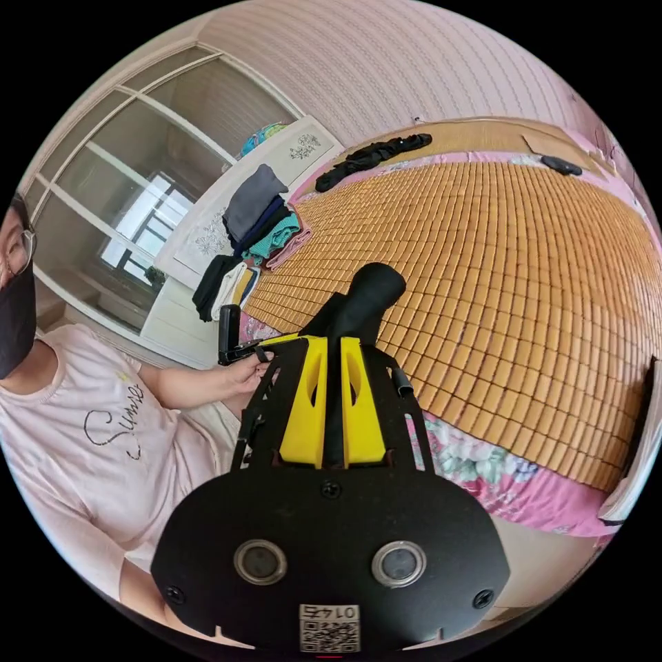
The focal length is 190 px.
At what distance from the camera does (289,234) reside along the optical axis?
2.358ft

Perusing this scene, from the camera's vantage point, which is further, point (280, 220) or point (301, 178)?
point (301, 178)

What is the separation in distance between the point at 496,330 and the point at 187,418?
2.413 feet

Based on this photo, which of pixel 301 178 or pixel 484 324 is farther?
pixel 301 178

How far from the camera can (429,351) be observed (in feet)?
1.039

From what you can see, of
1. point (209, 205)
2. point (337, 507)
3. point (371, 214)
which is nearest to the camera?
point (337, 507)

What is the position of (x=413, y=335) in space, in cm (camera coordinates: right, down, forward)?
(16.0, -0.3, 34.7)

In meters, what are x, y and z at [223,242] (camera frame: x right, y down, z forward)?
(-0.740, -0.667, 1.158)

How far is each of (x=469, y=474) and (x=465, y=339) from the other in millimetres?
219

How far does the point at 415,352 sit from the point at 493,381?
14.6 cm

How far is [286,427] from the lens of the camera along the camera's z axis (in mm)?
67

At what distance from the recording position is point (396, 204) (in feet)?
1.795

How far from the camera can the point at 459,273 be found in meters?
0.332

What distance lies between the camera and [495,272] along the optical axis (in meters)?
0.285

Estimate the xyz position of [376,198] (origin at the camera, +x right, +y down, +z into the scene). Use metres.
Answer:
(0.189, -0.546, 0.637)

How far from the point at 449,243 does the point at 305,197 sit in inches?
45.71

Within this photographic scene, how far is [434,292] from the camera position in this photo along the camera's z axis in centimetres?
35.3

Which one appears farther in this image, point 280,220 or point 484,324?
point 280,220

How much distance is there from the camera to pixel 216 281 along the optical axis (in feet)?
2.631

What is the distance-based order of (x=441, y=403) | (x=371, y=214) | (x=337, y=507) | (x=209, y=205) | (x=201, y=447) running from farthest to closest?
(x=209, y=205) > (x=371, y=214) > (x=201, y=447) > (x=441, y=403) > (x=337, y=507)

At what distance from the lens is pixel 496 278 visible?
28.0 centimetres

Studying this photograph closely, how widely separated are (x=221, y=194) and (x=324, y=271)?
114.7 cm

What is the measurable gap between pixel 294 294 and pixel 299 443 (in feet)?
2.055
